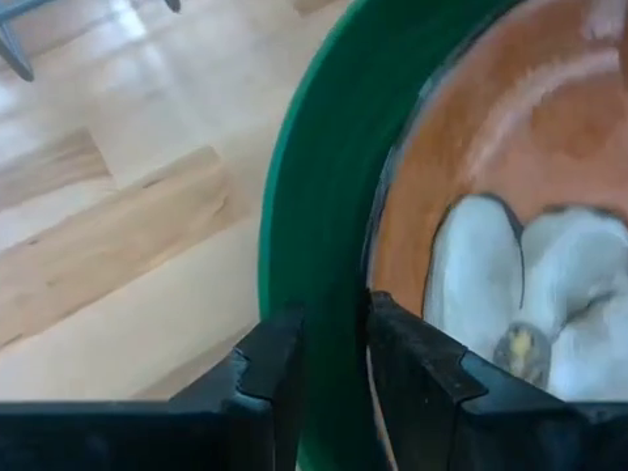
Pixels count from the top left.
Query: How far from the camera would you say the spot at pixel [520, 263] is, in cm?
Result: 15.3 centimeters
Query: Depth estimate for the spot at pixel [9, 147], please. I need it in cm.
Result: 19.6 centimeters
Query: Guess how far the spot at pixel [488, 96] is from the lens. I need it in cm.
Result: 15.1 centimeters
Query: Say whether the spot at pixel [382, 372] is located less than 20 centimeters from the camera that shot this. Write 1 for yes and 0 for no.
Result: 1
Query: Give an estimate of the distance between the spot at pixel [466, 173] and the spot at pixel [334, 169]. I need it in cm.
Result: 4.9 centimeters
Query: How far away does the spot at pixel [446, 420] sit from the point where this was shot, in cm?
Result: 6.1 centimeters
